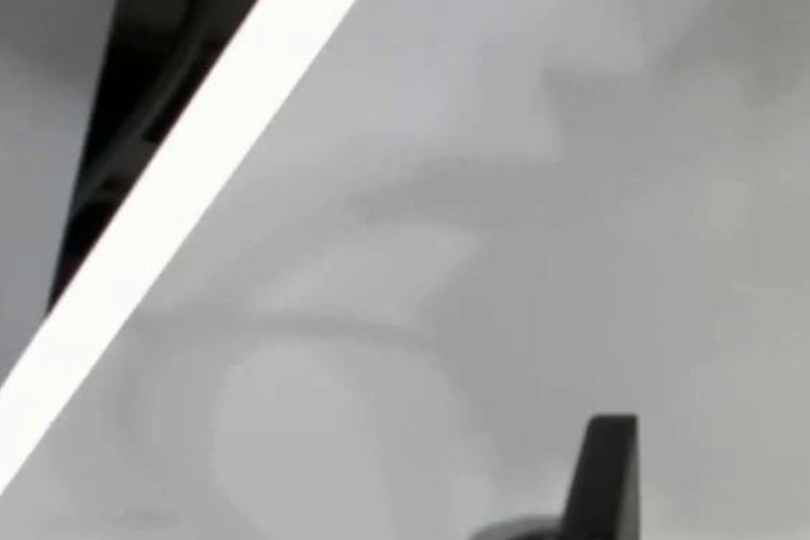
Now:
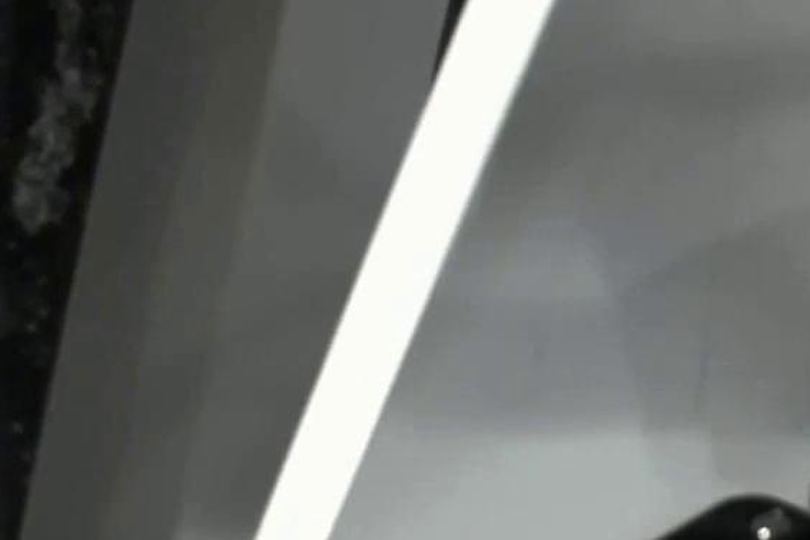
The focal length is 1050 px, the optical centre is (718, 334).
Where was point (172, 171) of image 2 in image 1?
out of view
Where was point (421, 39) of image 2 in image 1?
out of view
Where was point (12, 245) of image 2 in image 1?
out of view
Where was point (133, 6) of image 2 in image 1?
out of view
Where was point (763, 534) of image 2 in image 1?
on the gripper
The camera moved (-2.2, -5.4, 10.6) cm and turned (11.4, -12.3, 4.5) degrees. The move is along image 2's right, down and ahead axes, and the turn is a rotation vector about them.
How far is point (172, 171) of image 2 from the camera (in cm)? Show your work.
In image 1: out of view, so can't triangulate
Depth ≈ 21.9 cm
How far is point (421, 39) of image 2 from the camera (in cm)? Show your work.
In image 1: out of view, so can't triangulate
Depth ≈ 27.2 cm
